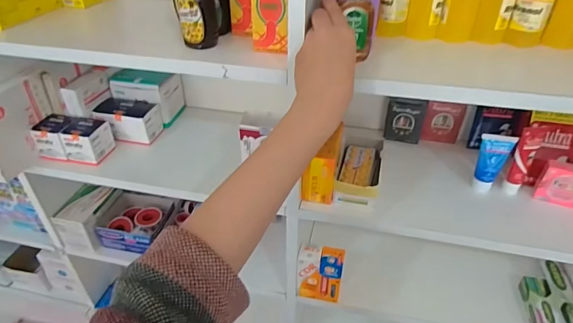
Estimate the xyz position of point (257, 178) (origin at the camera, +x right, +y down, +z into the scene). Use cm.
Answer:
(-2.7, 1.6, 35.2)

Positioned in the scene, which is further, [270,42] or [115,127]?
[115,127]

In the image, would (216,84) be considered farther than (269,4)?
Yes

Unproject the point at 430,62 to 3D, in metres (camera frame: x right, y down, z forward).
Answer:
(0.204, -0.140, 0.539)

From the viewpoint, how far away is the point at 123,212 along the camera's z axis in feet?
2.746

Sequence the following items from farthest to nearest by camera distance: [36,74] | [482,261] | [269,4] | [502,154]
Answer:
[482,261] > [36,74] > [502,154] > [269,4]

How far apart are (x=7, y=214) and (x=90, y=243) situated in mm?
214

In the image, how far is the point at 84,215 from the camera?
757 mm

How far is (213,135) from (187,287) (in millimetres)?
517

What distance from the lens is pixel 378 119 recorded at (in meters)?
0.722

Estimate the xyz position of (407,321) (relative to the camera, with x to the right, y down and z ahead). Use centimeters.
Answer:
(23.6, 31.1, 74.2)

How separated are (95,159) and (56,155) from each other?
0.242ft

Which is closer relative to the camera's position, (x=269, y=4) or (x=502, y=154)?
(x=269, y=4)

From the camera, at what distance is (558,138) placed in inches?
23.15

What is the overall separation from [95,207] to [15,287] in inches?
15.82

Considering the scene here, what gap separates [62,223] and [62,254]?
0.087 meters

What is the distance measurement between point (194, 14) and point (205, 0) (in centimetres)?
2.4

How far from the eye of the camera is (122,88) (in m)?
0.712

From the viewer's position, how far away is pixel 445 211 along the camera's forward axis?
590mm

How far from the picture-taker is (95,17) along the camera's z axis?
2.156 feet

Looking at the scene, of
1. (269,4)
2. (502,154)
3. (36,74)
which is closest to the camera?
(269,4)

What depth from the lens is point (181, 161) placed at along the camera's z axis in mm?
738

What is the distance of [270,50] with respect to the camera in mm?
483
